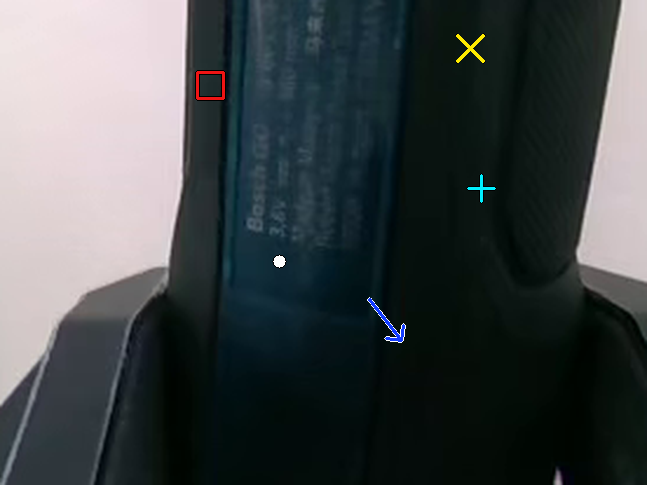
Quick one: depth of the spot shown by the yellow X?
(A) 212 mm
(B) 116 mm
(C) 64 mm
C

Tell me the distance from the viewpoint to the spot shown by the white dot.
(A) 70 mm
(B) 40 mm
A

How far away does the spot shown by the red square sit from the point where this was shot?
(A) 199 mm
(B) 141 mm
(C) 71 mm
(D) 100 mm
C

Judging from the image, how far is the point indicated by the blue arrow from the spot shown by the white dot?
11 mm

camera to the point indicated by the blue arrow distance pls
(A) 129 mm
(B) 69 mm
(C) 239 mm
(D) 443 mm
B

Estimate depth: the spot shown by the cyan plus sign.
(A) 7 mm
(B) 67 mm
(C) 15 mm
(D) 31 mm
B

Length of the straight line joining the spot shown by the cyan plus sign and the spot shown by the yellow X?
10 mm

